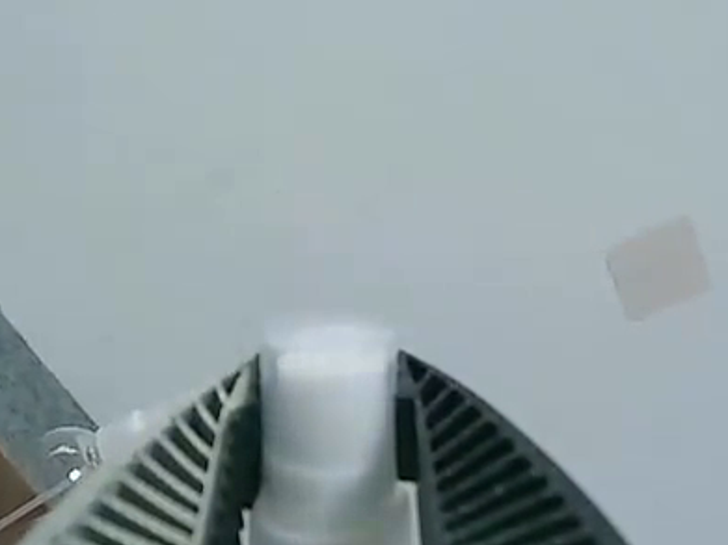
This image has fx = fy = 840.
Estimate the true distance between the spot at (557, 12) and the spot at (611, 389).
about 10.7 inches
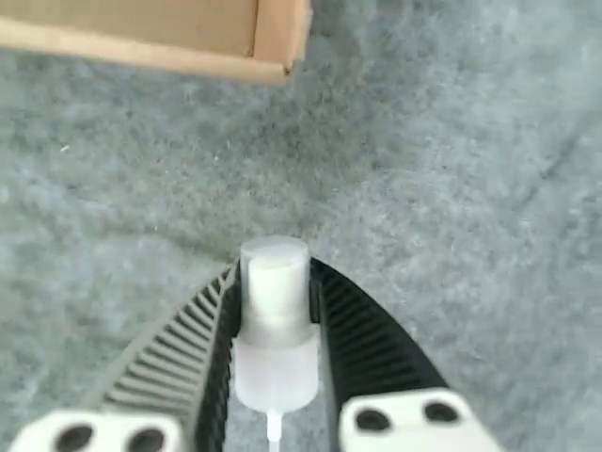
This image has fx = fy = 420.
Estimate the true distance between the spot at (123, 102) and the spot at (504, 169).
about 5.5 inches
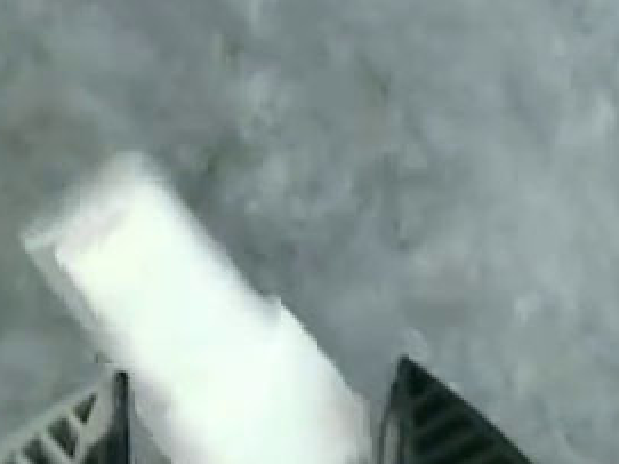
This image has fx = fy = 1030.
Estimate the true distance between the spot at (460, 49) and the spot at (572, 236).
about 1.2 inches
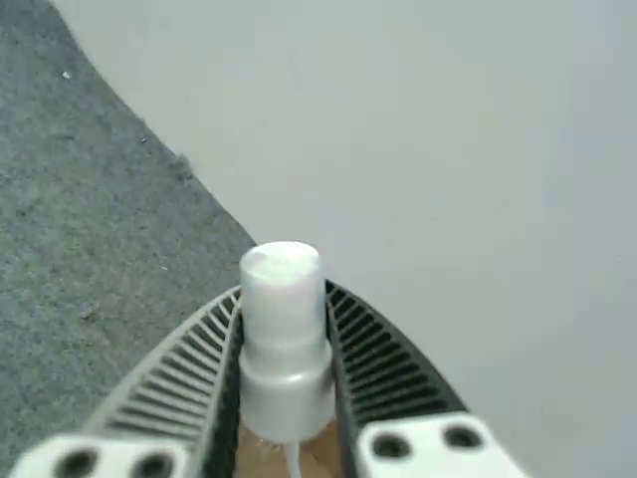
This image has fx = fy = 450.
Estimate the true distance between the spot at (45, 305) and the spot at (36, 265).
about 1.5 inches
